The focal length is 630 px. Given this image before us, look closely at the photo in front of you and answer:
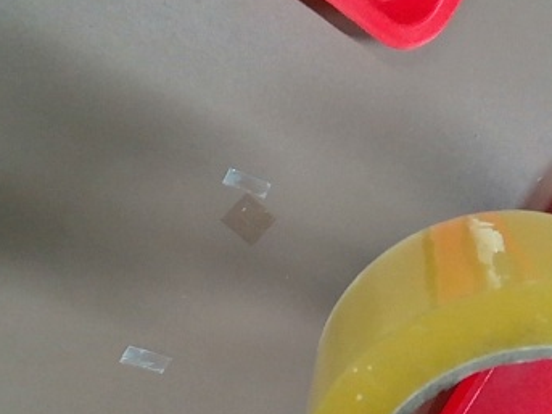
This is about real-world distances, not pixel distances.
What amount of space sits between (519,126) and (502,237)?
376mm

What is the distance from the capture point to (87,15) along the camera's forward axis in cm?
32.9

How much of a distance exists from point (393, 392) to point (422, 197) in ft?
1.16

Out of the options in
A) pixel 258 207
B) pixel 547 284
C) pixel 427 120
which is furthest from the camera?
pixel 427 120

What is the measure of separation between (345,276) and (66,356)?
0.19m

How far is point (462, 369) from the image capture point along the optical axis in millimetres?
122

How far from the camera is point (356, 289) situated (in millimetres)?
157

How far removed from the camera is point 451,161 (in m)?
0.46

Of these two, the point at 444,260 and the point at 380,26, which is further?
the point at 380,26

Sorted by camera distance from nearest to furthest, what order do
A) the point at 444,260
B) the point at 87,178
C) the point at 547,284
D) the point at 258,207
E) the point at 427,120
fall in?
the point at 547,284 < the point at 444,260 < the point at 87,178 < the point at 258,207 < the point at 427,120

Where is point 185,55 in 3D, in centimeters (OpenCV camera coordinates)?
(-4.8, -8.2, 35.5)

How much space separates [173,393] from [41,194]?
0.551ft

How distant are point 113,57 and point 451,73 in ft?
0.74

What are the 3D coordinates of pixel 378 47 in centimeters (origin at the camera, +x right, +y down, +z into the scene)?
(6.7, -10.3, 40.1)

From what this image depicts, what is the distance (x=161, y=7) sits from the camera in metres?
0.34

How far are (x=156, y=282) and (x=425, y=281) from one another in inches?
11.43

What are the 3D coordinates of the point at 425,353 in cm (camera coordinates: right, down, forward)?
(3.0, 3.0, 12.2)

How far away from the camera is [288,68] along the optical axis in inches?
15.03

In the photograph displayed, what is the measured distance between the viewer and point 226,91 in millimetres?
372

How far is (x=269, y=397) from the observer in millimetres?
477

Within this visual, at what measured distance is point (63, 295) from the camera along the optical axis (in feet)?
1.25

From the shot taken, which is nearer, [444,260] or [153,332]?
[444,260]

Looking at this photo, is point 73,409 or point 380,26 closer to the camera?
point 380,26
